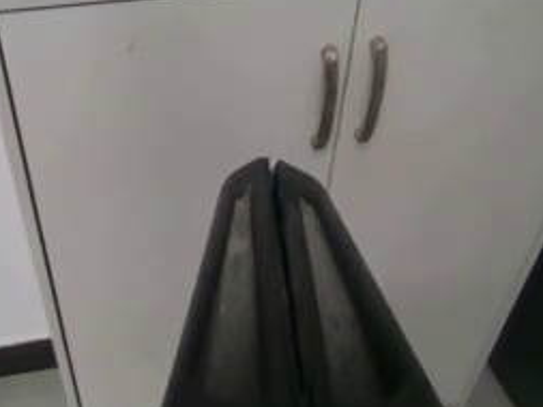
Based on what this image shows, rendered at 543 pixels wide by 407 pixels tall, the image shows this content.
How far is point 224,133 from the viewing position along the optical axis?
1.872 ft

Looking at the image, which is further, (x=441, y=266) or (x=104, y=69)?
(x=441, y=266)

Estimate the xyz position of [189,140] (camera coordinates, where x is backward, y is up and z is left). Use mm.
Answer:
(-563, 51, 67)

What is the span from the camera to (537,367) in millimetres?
1144

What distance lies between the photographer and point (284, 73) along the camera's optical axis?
1.809 feet

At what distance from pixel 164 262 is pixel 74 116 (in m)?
0.189

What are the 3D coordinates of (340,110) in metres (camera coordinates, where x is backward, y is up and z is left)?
(-0.597, 0.078, -0.055)

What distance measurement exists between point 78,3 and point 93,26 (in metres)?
0.020

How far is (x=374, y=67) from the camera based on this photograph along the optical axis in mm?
569

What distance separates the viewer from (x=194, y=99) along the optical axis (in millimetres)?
538

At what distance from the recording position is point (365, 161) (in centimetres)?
64.9

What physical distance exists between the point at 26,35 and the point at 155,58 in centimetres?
9.2

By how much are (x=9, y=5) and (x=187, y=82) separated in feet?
0.462

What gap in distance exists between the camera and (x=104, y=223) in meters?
0.589

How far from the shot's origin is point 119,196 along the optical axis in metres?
0.573

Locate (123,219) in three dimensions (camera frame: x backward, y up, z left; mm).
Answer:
(-594, -14, 128)

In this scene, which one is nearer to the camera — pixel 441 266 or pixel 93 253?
pixel 93 253

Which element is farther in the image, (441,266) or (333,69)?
(441,266)

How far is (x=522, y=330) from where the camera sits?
1.165m

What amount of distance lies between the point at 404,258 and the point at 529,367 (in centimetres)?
52.7

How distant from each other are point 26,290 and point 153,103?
2.059 feet
